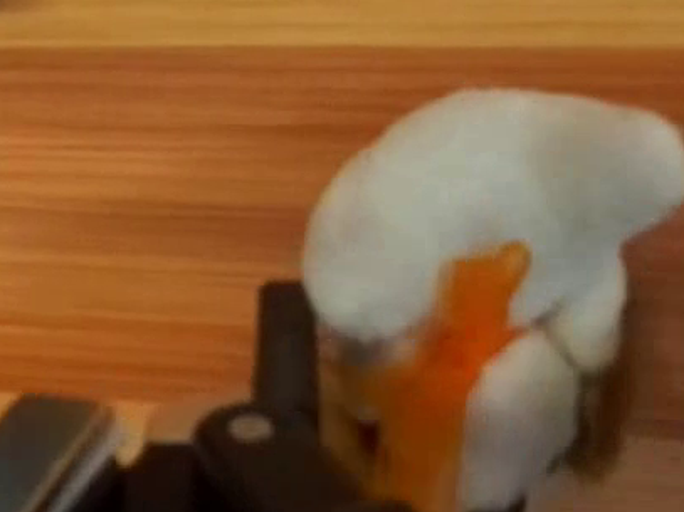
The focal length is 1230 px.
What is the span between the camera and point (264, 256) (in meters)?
0.207

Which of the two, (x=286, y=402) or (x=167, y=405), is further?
(x=167, y=405)

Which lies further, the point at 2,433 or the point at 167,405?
the point at 167,405

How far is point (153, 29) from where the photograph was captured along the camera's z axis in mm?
198

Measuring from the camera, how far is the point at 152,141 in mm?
205

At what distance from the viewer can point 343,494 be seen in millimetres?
111

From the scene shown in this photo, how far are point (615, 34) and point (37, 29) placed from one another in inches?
3.66

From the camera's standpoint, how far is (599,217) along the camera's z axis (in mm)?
152

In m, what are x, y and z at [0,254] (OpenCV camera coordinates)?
(-0.060, 0.000, 0.217)

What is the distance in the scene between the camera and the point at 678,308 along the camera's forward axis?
195mm

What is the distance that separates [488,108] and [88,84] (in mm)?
79

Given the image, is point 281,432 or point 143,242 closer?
point 281,432

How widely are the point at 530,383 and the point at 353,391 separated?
0.022 metres

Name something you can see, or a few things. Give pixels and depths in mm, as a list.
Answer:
- bear plush toy [499,183]: 150 mm

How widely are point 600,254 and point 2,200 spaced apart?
0.108 meters

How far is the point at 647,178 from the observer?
0.152 meters

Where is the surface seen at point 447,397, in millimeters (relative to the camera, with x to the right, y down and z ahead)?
(13, 17, 152)

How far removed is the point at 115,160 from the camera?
0.207m
